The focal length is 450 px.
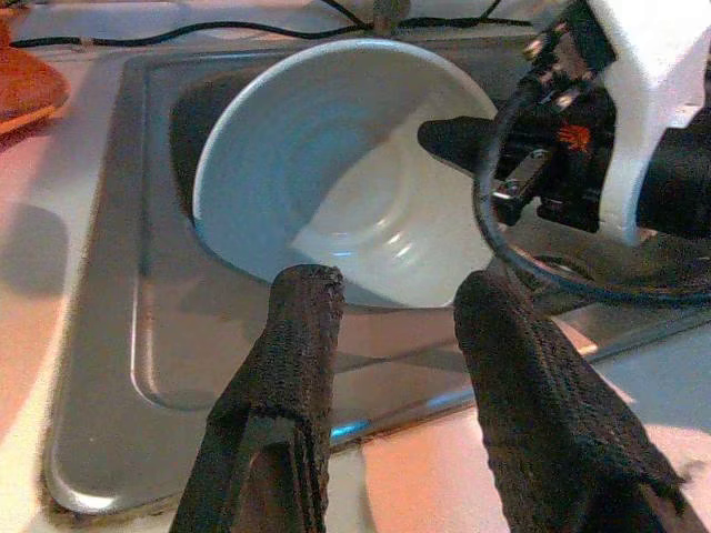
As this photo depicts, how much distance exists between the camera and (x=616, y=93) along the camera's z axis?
13.2 cm

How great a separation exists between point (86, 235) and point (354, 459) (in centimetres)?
15.4

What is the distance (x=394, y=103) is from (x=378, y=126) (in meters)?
0.015

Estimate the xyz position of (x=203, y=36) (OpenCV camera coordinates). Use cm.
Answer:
(-15.8, -23.3, 44.7)

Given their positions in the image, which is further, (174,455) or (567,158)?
(567,158)

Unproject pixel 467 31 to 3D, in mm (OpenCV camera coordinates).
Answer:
(131, -286, 539)

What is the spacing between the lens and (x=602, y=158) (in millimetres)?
153

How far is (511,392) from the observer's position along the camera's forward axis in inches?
2.80

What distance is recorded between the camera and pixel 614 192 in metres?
0.149

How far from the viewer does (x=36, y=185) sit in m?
0.227

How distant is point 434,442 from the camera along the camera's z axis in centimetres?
12.6

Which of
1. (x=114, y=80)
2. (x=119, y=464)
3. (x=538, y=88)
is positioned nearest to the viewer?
(x=119, y=464)

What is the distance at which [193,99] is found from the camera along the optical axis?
0.358 m

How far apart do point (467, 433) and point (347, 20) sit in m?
0.483

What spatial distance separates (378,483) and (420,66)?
0.161 m

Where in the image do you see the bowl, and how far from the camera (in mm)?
(332,189), 241 mm

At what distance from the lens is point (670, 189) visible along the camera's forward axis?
0.139 metres

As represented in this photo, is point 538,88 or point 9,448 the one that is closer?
point 9,448
